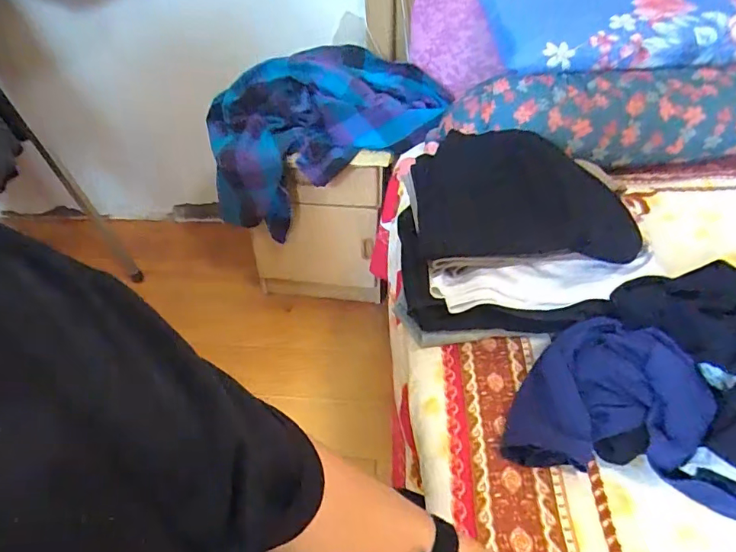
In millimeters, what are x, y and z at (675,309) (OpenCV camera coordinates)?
(356, 39, 600)

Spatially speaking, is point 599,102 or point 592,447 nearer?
point 592,447

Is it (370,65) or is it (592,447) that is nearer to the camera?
(592,447)

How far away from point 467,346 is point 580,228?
328 millimetres

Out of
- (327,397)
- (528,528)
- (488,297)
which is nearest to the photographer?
(528,528)

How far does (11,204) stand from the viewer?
45.38 inches

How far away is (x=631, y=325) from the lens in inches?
23.94

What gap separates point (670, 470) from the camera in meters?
0.557

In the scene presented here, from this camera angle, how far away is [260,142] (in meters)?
1.100

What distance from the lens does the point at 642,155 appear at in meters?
0.940

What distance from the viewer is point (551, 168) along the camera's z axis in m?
0.864

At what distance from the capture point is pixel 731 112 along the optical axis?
0.913 metres

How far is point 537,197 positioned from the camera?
2.881ft

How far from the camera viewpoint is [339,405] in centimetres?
128.0

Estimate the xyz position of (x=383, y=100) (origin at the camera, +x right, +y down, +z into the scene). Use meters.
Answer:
(0.031, -0.390, 1.086)

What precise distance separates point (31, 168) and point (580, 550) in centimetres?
135.4

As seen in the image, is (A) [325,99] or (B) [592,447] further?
(A) [325,99]

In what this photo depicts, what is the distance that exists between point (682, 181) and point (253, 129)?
0.876m

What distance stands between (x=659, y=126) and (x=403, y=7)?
0.805 metres

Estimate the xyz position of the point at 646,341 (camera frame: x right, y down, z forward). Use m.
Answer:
(0.320, 0.075, 0.592)

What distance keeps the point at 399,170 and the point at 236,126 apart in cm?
39.4

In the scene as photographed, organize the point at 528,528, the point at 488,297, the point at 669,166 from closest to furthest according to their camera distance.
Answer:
the point at 528,528
the point at 488,297
the point at 669,166

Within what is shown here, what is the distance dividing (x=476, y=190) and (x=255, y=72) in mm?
554
